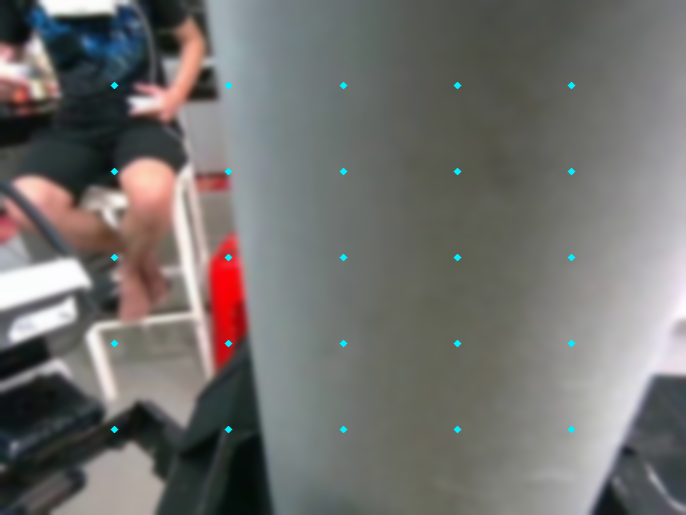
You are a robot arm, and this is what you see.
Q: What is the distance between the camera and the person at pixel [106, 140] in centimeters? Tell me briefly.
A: It's 111.7 cm away.
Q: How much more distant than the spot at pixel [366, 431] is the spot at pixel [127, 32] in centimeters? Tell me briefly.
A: Looks like 103.0 cm.
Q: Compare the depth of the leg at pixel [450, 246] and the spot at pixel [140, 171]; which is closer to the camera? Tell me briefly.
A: That would be the leg at pixel [450, 246].
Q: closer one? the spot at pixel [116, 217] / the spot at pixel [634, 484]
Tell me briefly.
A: That's the spot at pixel [634, 484].
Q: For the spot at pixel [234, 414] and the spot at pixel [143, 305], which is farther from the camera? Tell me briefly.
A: The spot at pixel [143, 305] sits farther back.
